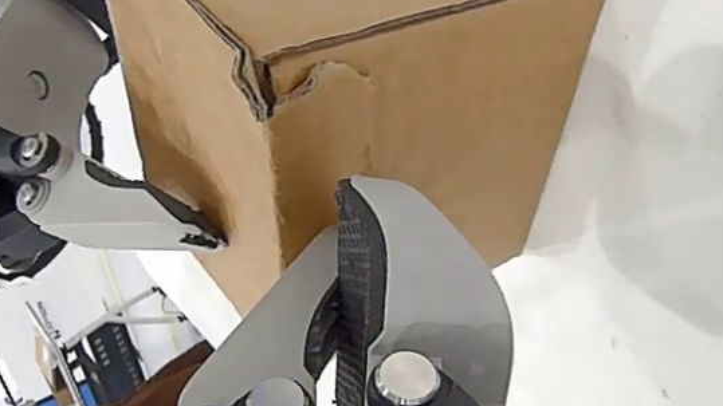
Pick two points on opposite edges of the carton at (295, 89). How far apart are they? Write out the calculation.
Physical span ≈ 11.1 cm
Edges: (134, 120), (594, 33)
Span in pixels = √((594 − 134)² + (120 − 33)²) = 468 px
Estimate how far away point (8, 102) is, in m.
0.17
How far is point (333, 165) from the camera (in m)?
0.12
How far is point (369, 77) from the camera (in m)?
0.11
